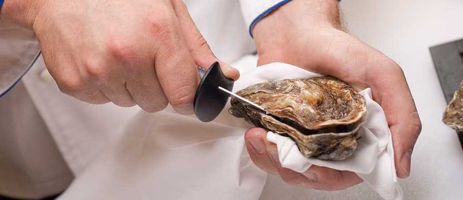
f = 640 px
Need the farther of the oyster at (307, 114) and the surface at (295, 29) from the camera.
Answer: The surface at (295, 29).
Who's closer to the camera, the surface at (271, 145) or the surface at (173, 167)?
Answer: The surface at (271, 145).
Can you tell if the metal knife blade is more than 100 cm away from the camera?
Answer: No.
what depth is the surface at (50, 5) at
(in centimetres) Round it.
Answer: 49 cm.
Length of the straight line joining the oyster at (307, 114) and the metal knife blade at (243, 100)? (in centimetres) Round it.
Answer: 6 cm.
